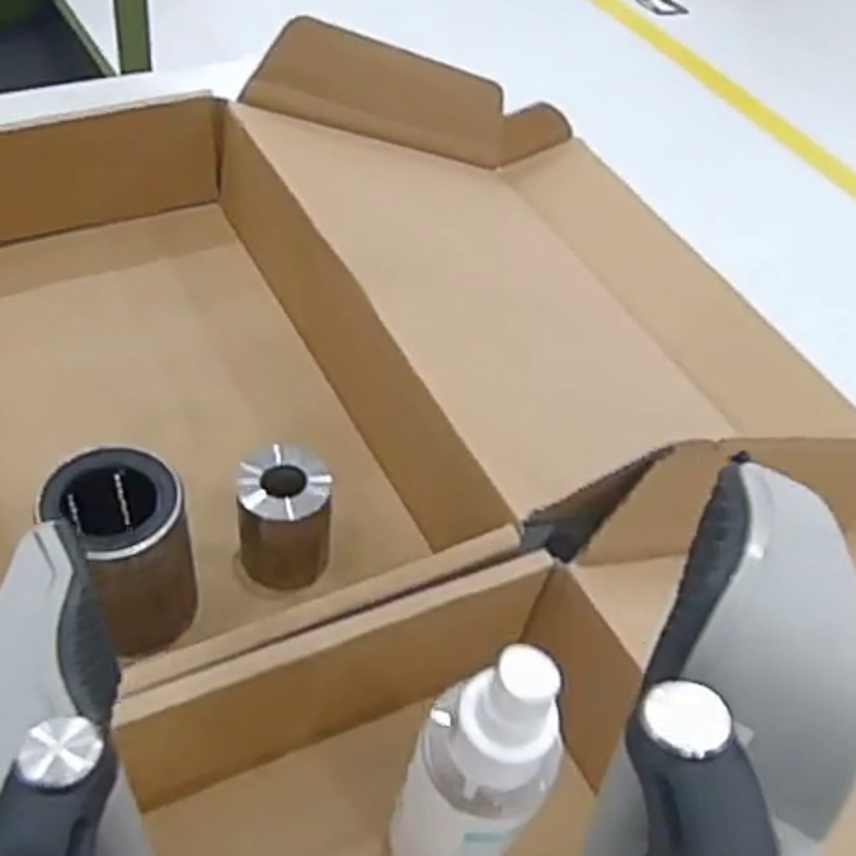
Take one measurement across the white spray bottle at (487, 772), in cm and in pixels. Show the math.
True size ~ 3.9 cm
Edges: (415, 748), (549, 793)
Size in pixels = sqrt((549 - 415)**2 + (793 - 748)**2) = 141 px
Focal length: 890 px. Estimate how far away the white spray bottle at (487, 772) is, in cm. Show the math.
Distance from the camera = focal length * true size / size in pixels = 890 * 3.9 / 141 = 24.6 cm
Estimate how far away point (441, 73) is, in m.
0.535
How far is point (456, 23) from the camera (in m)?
2.043
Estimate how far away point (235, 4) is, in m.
1.975
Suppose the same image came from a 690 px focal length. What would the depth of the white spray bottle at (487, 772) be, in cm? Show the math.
Distance from the camera = focal length * true size / size in pixels = 690 * 3.9 / 141 = 19.1 cm
